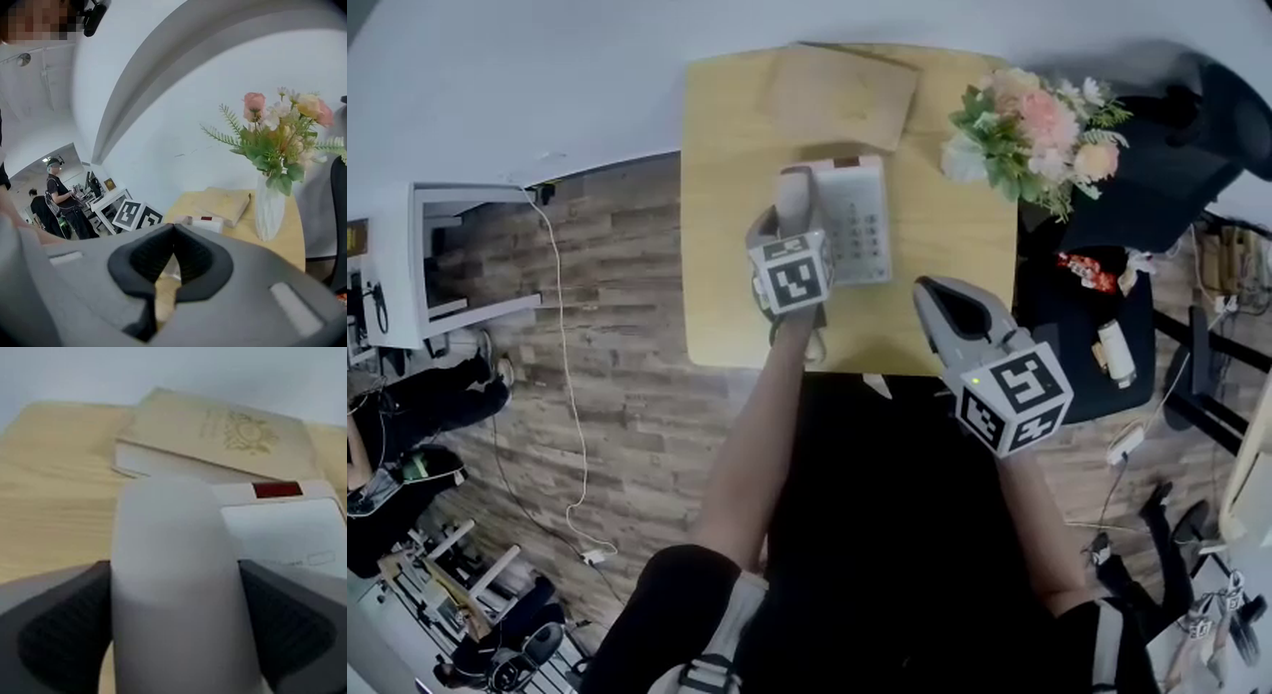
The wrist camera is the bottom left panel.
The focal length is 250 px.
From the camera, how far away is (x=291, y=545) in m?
0.159

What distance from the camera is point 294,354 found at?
305mm

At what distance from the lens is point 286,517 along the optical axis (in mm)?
167

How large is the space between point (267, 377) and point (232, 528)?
31.3 cm

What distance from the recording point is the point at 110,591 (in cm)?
10.1

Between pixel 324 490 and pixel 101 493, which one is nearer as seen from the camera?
pixel 324 490

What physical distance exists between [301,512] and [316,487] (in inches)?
1.20

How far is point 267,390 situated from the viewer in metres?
0.355

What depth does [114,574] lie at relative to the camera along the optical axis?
4.06 inches

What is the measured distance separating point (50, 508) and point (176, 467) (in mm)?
133

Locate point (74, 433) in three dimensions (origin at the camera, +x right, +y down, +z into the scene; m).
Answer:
(-0.138, -0.114, 0.314)

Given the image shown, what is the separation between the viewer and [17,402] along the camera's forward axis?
36.1 centimetres

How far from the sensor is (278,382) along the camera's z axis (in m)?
0.343

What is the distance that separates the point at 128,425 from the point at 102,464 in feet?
0.193

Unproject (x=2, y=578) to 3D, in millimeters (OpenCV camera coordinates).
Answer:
(-137, 54, 188)

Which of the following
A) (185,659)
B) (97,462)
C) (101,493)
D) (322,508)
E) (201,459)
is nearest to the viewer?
(185,659)

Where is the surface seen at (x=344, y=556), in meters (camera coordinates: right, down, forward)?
(0.119, 0.032, 0.160)

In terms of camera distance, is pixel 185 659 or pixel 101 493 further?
pixel 101 493

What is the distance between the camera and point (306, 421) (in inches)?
15.72

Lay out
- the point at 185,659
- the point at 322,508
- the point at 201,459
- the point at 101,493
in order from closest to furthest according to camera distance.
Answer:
the point at 185,659 → the point at 322,508 → the point at 201,459 → the point at 101,493

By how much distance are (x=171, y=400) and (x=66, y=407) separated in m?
0.181

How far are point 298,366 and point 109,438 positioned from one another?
0.323 metres

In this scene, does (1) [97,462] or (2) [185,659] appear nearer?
(2) [185,659]
